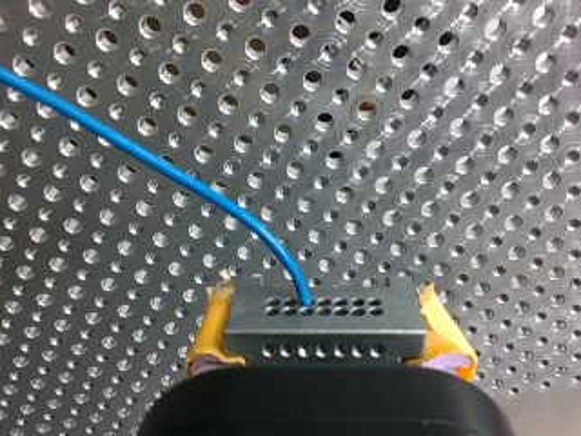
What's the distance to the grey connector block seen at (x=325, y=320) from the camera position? around 11.3 centimetres
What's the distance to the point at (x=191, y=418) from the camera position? around 7.7 centimetres
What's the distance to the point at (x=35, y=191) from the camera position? around 28.0 centimetres
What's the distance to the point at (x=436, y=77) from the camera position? around 24.4 centimetres
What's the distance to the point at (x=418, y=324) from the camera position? around 11.0 centimetres
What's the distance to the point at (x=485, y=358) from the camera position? around 33.3 centimetres
